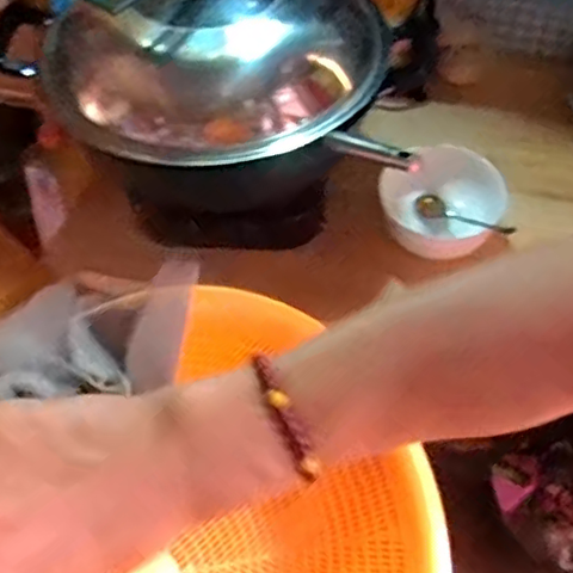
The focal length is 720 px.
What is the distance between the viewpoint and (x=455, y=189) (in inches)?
36.51

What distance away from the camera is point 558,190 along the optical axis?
961 mm

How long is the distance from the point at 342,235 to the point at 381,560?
0.545 m

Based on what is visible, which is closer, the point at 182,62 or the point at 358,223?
the point at 182,62

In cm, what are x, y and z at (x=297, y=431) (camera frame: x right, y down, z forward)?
(0.6, 5.7, 28.7)

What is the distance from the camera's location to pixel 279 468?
289mm

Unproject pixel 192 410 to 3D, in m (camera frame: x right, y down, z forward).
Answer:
(-0.035, 0.048, 0.291)

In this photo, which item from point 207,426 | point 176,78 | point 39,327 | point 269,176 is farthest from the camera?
point 269,176

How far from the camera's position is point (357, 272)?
3.137 feet

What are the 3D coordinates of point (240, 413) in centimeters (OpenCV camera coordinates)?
(-1.7, 4.9, 28.9)

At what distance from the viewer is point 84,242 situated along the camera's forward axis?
0.954 m

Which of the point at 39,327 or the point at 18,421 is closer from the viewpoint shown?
the point at 18,421

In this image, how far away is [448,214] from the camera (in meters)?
0.943

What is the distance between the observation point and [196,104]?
76.2 centimetres

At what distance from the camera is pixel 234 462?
0.947ft

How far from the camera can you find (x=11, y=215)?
1.326m

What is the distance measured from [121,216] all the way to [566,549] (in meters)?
0.944

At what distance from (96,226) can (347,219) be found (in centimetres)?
31.8

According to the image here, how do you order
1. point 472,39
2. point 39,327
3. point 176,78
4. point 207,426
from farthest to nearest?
point 472,39 → point 176,78 → point 39,327 → point 207,426

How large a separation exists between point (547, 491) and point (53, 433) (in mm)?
1153

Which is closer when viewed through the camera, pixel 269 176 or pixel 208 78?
pixel 208 78

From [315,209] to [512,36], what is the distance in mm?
482

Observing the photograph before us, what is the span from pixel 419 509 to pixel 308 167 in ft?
1.845
